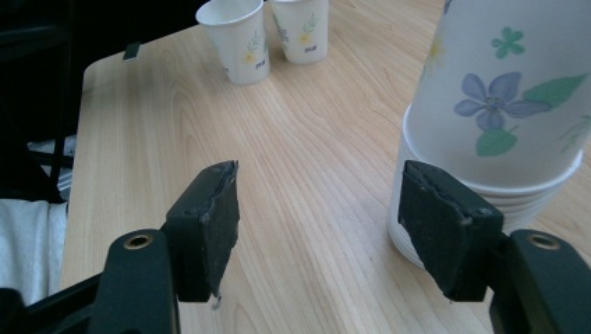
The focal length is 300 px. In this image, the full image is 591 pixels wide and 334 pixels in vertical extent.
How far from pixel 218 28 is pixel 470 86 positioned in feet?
0.87

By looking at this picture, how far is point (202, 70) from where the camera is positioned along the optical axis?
39.7 centimetres

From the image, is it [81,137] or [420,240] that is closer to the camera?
[420,240]

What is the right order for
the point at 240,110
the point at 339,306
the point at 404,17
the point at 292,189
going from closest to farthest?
the point at 339,306
the point at 292,189
the point at 240,110
the point at 404,17

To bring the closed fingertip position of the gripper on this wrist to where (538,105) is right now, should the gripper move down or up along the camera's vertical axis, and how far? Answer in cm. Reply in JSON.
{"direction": "up", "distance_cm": 2.6}

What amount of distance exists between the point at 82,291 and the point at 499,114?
0.13 m

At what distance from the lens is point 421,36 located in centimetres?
36.6

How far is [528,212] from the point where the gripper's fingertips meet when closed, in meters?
0.10

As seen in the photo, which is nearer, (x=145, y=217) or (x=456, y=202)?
(x=456, y=202)

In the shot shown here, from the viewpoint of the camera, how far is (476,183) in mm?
122

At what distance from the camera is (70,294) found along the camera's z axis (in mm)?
62

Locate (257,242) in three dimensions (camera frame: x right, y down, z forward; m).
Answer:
(-0.028, 0.057, 0.227)

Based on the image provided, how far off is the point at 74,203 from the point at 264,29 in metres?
0.26

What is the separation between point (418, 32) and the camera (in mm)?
373

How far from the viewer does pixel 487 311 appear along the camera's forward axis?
0.17 meters

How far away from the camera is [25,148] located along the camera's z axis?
15.47 inches

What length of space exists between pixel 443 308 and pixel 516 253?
0.462ft

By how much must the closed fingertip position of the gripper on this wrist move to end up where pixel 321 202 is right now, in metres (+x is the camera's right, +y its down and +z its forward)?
(0.012, 0.022, 0.128)

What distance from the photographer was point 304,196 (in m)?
0.25

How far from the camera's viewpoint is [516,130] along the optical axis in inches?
4.01

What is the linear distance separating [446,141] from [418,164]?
0.03 meters

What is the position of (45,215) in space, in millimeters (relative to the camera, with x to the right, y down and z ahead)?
(-258, 50, 311)

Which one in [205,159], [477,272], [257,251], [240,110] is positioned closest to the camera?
[477,272]

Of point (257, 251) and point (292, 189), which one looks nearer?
point (257, 251)

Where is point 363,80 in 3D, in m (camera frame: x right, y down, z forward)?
(0.074, -0.095, 0.331)

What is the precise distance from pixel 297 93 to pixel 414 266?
21.2 cm

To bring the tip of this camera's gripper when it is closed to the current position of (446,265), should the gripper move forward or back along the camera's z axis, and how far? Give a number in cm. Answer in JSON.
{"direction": "back", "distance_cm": 3.6}
